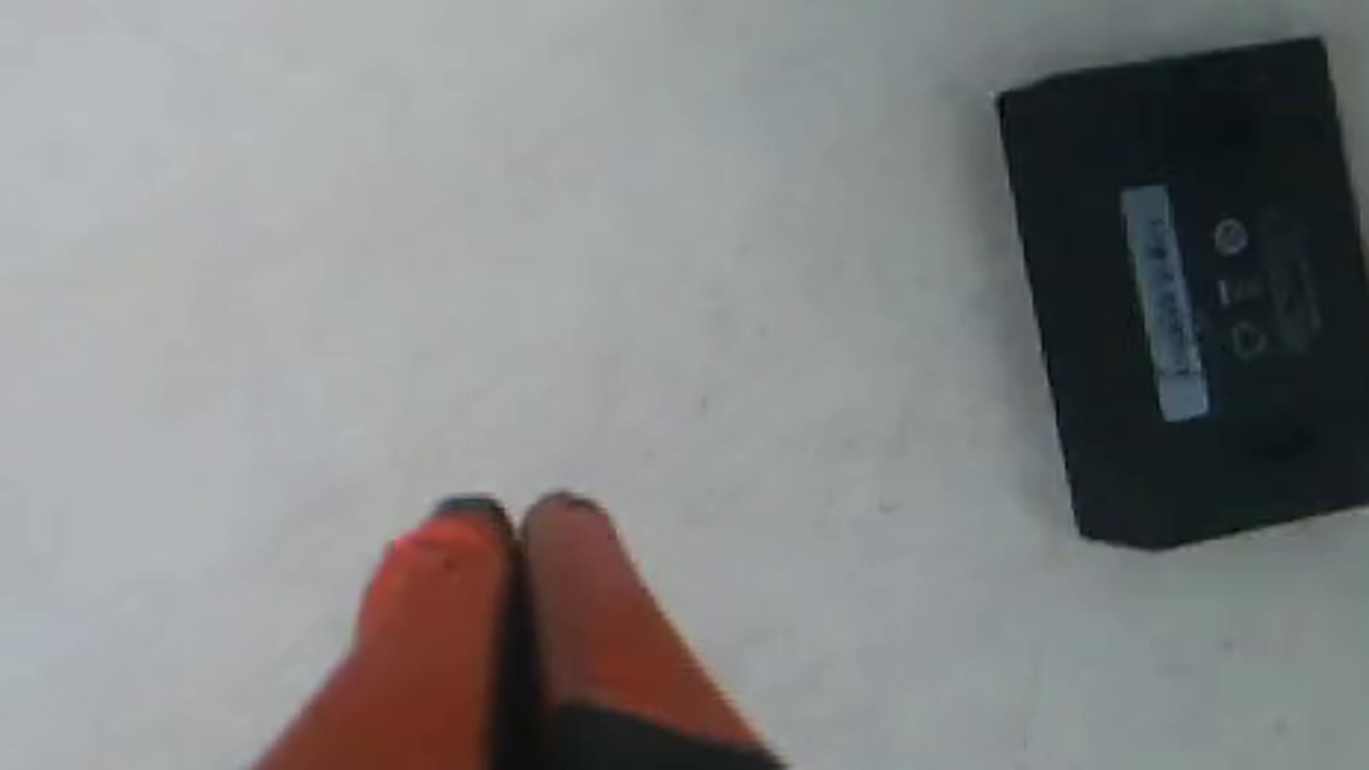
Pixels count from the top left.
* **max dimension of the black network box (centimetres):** 8.1
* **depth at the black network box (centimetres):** 24.8
